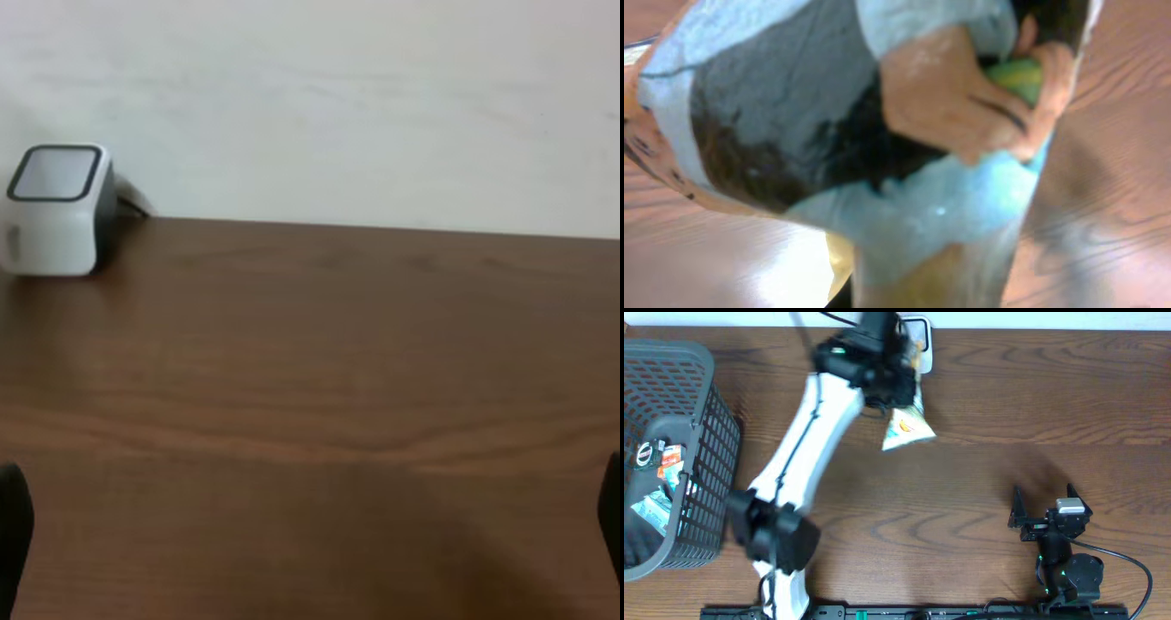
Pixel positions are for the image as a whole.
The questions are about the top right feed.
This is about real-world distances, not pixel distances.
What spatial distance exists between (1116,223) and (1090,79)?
0.24m

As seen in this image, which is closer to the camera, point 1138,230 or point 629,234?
point 629,234

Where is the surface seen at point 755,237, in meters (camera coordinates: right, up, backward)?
(-0.141, -0.081, -0.269)

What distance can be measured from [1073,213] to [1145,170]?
6.99 inches

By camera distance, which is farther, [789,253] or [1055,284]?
[1055,284]

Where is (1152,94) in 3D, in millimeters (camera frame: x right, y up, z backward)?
(427, 101, -465)

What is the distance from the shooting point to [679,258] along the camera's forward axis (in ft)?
0.81

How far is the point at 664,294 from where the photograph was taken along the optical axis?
246mm

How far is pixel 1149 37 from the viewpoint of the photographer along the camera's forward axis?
45.2cm

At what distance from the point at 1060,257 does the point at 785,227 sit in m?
0.39

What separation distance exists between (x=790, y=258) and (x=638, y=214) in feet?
0.43

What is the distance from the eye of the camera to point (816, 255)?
29.0 cm

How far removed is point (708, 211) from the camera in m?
0.25

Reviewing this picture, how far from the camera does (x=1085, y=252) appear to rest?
1.428 ft

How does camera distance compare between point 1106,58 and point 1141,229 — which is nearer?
point 1106,58

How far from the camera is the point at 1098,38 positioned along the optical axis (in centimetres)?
41.0

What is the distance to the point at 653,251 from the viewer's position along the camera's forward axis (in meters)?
0.24

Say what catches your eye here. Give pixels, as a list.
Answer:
- blurred blue-grey packet [879, 146]
